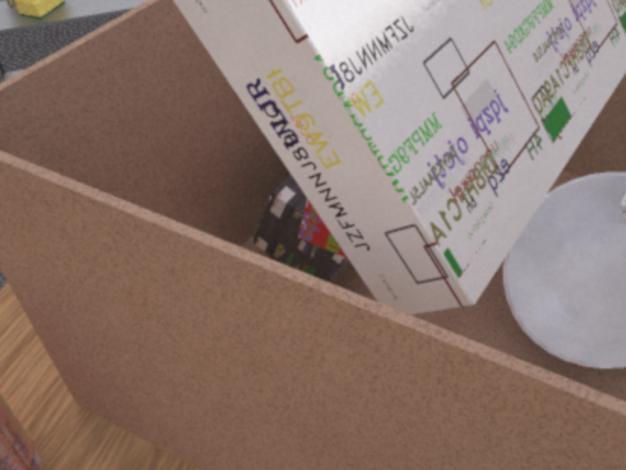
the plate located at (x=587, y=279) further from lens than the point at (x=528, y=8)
yes
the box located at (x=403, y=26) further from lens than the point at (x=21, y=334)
no
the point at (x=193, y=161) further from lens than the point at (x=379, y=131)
yes
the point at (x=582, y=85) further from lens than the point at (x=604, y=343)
no
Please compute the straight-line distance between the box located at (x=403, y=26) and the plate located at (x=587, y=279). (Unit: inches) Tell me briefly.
Roughly 11.2 inches in a straight line.
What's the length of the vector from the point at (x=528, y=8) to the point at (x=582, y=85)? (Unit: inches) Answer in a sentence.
It's about 2.3 inches.
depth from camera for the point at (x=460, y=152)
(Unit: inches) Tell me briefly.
12.3 inches or so.
